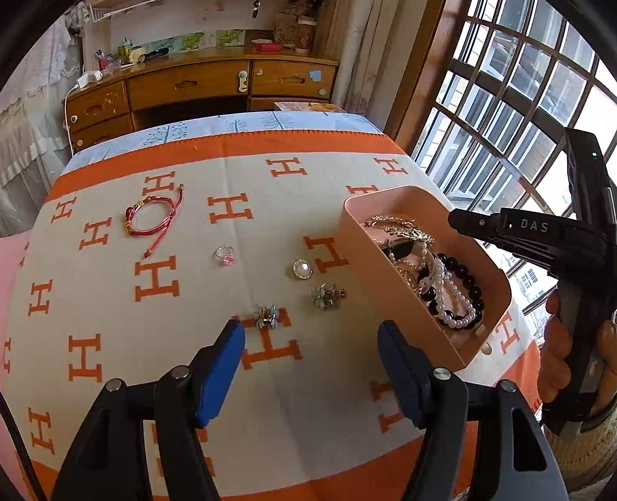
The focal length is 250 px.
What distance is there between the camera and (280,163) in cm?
32.4

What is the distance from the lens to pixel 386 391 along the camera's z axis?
0.16 m

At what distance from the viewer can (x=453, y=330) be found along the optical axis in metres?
0.20

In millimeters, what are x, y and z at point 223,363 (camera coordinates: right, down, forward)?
(-33, 44, 84)

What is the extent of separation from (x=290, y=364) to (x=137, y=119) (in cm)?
109.2

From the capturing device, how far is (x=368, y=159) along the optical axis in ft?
1.21

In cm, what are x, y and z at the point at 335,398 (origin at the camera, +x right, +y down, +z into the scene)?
(2.0, 11.0, 15.7)

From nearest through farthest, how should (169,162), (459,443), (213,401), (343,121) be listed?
(459,443) → (213,401) → (169,162) → (343,121)

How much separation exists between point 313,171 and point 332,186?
0.04 m

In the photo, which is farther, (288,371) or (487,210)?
(487,210)

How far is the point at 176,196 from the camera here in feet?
0.85

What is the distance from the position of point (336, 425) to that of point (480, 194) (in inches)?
28.41

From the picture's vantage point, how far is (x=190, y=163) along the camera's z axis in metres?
0.30

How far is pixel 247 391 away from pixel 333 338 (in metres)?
0.08

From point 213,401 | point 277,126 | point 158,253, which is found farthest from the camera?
point 277,126

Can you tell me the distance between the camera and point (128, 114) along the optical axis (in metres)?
0.67

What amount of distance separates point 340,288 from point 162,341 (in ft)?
0.52

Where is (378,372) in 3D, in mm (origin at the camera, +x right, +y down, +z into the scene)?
(56, 97, 174)

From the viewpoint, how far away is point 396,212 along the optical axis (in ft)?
0.96

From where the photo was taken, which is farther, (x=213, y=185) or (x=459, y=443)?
(x=213, y=185)

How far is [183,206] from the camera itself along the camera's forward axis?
9.81 inches

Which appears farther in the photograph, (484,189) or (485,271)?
(484,189)

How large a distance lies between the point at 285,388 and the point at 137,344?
12.5 centimetres
